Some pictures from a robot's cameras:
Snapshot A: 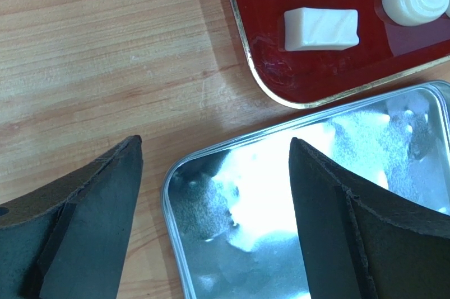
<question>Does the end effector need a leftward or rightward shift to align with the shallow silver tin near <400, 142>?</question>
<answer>Right</answer>
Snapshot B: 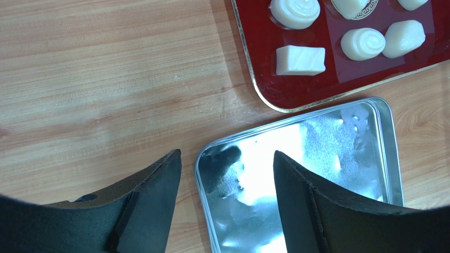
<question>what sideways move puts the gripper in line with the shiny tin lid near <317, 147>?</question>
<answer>0.079 metres right</answer>
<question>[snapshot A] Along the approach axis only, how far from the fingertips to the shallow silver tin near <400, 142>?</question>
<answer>0.040 metres</answer>
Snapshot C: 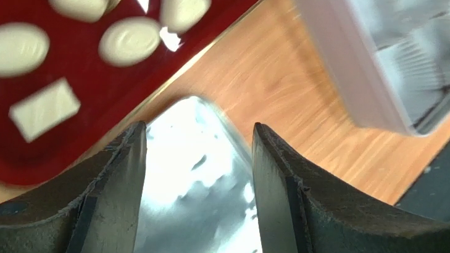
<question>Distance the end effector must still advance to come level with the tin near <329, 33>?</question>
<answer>0.139 metres</answer>
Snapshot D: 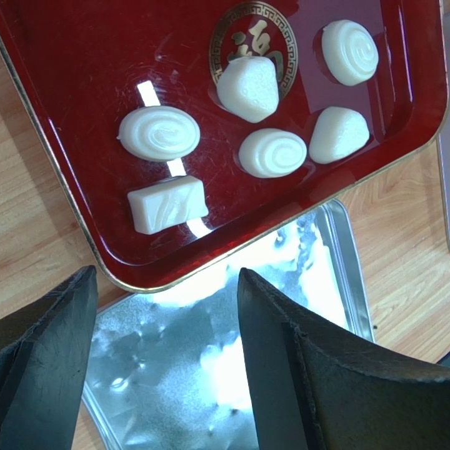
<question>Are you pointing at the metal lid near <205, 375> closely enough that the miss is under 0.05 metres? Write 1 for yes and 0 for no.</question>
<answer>0</answer>
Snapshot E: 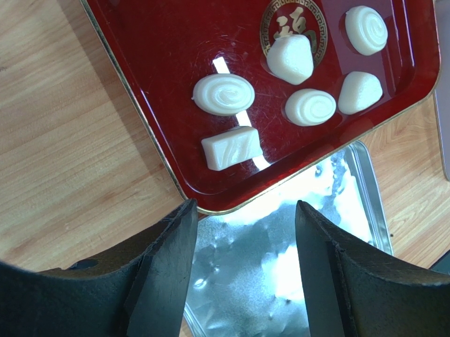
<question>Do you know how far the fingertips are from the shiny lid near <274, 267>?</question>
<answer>0.115 metres</answer>
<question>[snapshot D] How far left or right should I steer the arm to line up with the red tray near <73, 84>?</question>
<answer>0.043 metres left</answer>
